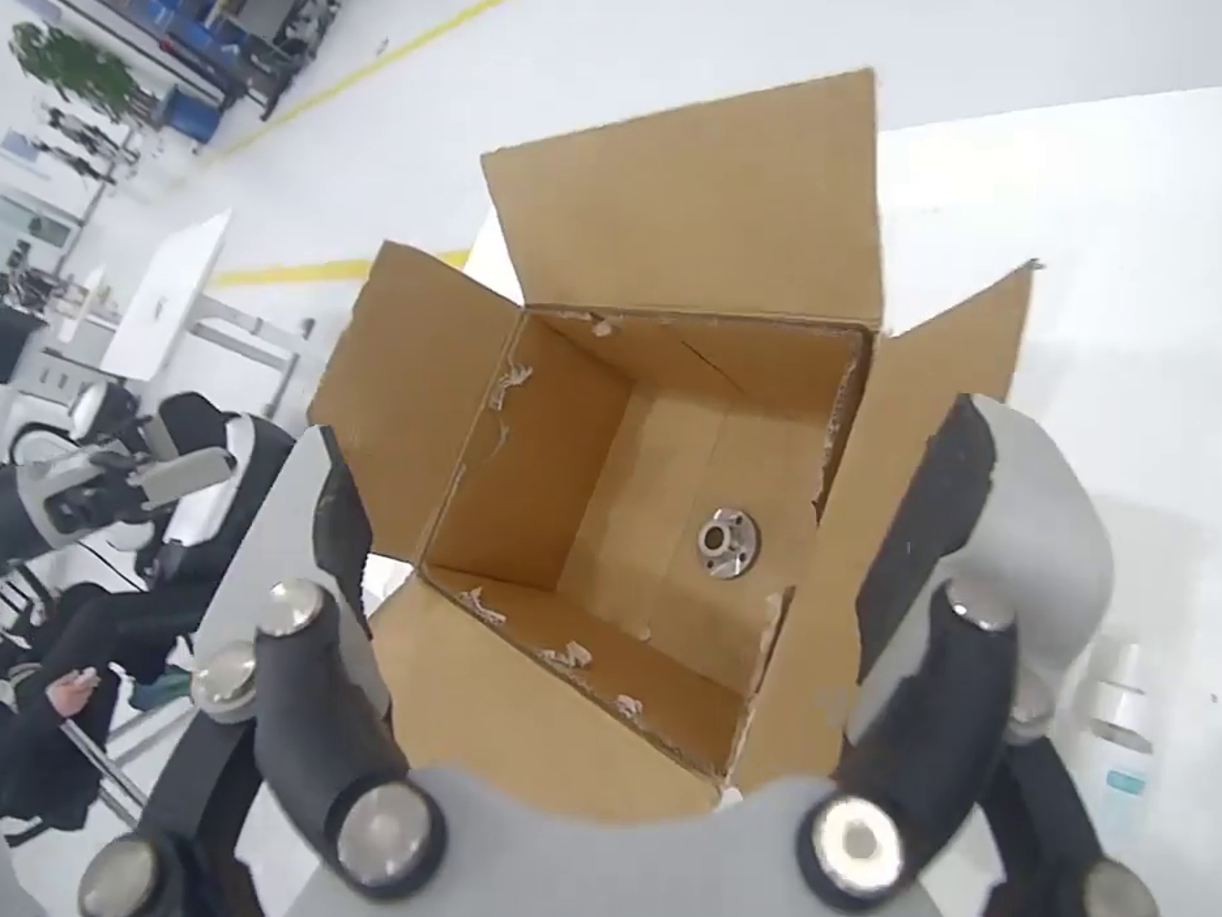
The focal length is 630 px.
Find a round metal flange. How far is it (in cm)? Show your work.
Location: (726, 542)
Edges: (728, 508), (728, 578)
Size in pixels = 578 - 508 = 70 px
True size ≈ 5.2 cm
Distance from the camera = focal length * true size / size in pixels = 630 * 5.2 / 70 = 46.8 cm
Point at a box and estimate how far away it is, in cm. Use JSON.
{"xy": [534, 427], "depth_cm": 52.8}
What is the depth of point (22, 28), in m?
4.485
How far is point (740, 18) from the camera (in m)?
1.737
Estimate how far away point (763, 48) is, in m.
1.632
